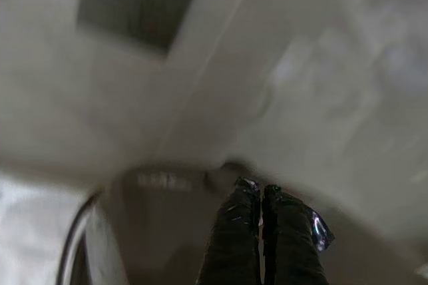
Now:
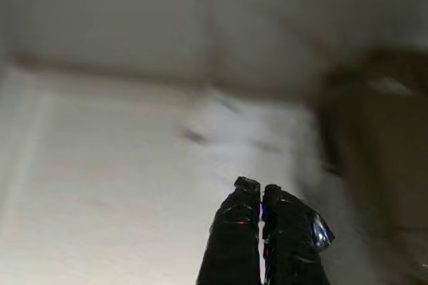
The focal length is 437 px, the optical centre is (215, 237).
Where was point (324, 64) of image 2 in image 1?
[117, 150]
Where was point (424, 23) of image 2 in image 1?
[231, 126]
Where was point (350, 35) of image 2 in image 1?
[145, 126]
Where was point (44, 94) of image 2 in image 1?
out of view
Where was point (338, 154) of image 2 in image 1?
out of view
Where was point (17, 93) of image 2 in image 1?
out of view
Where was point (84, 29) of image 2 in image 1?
out of view
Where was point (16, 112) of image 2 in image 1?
out of view
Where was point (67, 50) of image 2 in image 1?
out of view
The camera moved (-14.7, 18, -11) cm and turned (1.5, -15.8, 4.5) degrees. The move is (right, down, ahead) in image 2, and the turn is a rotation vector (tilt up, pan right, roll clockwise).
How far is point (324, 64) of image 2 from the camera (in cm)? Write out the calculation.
In image 1: (117, 150)
Lens distortion: small
With the camera's turn undone = (117, 150) rotated by (-1.5, 15.8, -4.5) degrees = (233, 167)
Parallax in y = 167 − 64 = 103 px
Pixels from centre = 167 − 237 = -70 px
Depth = (focal length × move down − pixels from centre × move ahead) / parallax = (437 × 18 − (-70) × (-11)) / 103 = (7866 − 770) / 103 = 7096 / 103 = 68.9 cm
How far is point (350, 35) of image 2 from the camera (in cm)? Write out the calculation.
In image 1: (145, 126)
Lens distortion: small
With the camera's turn undone = (145, 126) rotated by (-1.5, 15.8, -4.5) degrees = (258, 140)
Parallax in y = 140 − 35 = 105 px
Pixels from centre = 140 − 237 = -97 px
Depth = (focal length × move down − pixels from centre × move ahead) / parallax = (437 × 18 − (-97) × (-11)) / 105 = (7866 − 1067) / 105 = 6799 / 105 = 64.8 cm
